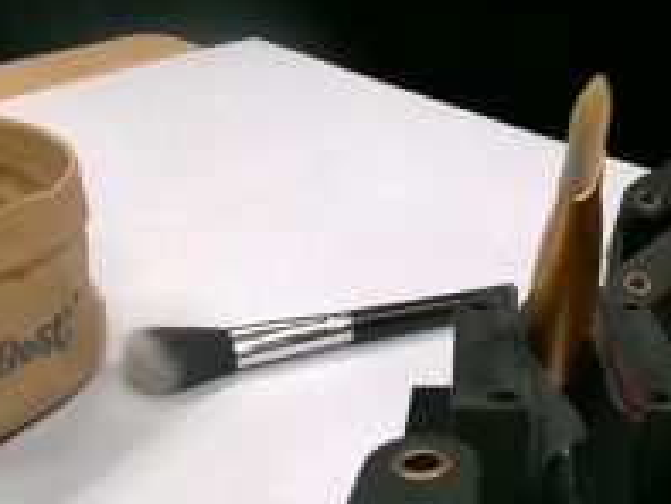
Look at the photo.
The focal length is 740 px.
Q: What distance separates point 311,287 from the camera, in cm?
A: 33 centimetres
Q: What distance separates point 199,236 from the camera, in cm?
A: 36 centimetres
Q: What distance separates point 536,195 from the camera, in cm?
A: 42 centimetres
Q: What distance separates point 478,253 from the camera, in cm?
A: 36 centimetres
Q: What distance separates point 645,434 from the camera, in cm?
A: 7 centimetres
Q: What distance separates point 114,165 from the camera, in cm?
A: 41 centimetres
